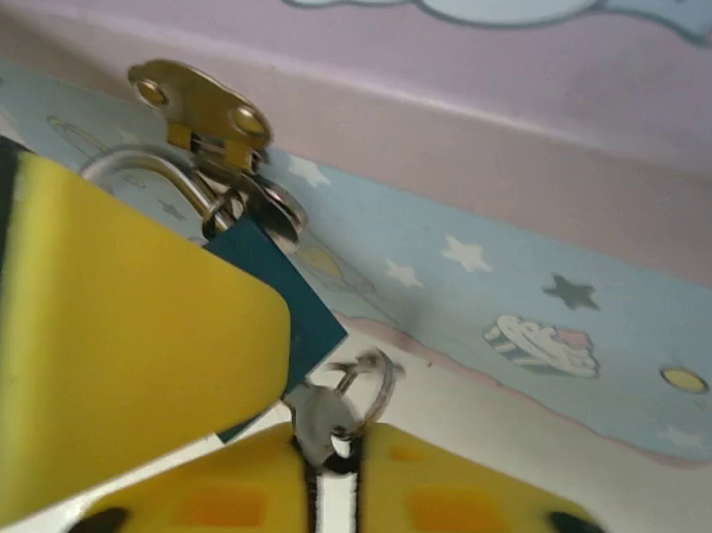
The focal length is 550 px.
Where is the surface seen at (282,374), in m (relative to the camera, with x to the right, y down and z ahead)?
(-0.011, 0.015, 0.078)

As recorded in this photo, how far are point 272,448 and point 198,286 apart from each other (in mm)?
30

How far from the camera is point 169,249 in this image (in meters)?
0.06

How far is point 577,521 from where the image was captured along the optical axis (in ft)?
0.21

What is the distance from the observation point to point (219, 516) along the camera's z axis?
0.242 feet

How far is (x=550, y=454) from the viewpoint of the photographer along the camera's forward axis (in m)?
0.15

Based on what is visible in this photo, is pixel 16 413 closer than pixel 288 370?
Yes

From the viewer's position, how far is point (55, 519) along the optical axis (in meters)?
0.18

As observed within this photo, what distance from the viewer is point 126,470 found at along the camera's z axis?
54 millimetres

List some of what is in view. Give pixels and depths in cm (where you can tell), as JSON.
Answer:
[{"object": "key", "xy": [320, 420], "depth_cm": 8.2}, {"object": "brass hasp", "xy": [198, 109]}, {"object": "padlock", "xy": [313, 325], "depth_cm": 8.3}, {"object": "cartoon tin", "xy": [513, 102]}]

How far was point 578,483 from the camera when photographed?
0.498 feet

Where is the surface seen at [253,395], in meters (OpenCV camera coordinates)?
(-0.014, 0.017, 0.072)

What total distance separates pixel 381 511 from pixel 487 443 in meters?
0.10

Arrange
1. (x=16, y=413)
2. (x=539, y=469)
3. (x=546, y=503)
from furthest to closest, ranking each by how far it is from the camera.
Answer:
1. (x=539, y=469)
2. (x=546, y=503)
3. (x=16, y=413)

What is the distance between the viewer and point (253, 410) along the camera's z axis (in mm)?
72

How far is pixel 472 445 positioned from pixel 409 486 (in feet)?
0.30

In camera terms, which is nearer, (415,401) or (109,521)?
(109,521)
